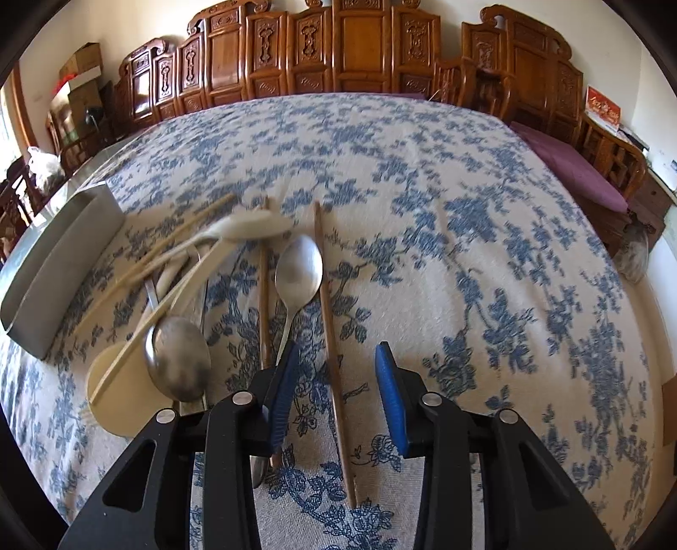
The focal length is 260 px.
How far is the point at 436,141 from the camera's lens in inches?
12.03

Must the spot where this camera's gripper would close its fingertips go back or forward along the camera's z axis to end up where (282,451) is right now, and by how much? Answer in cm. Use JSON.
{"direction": "back", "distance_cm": 2.5}

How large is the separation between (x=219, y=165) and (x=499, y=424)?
0.36m

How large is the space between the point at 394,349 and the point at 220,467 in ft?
0.35

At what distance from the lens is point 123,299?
0.529 feet

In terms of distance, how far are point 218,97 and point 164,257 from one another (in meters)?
1.41

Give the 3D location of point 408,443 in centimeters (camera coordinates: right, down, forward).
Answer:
(2.1, 4.5, 6.3)

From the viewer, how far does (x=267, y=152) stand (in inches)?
11.46

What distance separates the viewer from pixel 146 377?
112 mm

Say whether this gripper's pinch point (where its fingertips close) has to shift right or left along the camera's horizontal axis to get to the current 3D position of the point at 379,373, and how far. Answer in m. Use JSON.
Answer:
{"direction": "right", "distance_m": 0.018}

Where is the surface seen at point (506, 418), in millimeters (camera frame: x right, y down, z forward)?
(54, 43, 63)

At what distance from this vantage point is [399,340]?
138mm

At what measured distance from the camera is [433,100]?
0.81 metres

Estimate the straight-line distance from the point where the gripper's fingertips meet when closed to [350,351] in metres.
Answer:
0.009

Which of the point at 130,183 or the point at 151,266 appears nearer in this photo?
the point at 151,266

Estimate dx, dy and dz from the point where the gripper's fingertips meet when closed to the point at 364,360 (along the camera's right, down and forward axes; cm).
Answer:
(1.4, 0.2, 0.2)

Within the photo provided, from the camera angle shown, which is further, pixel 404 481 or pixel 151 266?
pixel 151 266

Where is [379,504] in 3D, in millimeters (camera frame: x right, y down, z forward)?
(19, 99, 86)

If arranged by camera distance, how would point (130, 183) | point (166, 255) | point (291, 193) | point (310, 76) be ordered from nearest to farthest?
point (166, 255)
point (291, 193)
point (130, 183)
point (310, 76)

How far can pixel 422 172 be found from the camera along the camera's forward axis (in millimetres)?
245

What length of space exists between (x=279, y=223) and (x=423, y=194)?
0.436ft

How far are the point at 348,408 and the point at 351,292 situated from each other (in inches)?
2.71

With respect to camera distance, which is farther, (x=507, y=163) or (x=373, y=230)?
(x=507, y=163)

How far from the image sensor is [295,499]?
89mm

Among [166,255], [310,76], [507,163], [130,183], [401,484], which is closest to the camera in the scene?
[401,484]

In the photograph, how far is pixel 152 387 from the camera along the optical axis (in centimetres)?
11.1

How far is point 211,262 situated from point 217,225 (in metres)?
0.03
